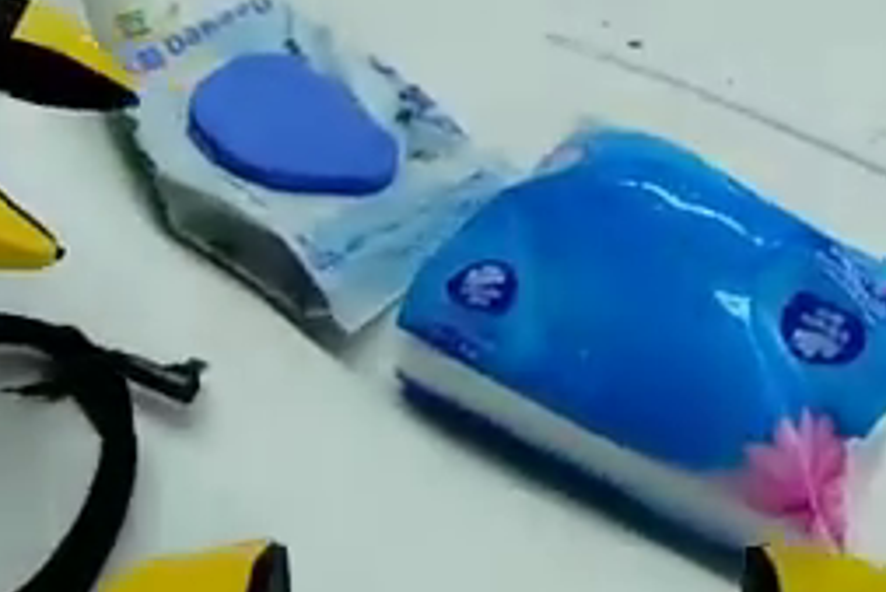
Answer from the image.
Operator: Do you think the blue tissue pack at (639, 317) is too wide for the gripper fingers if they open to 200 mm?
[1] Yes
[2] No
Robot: 2
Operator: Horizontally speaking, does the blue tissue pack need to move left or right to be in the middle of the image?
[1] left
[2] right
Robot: 1
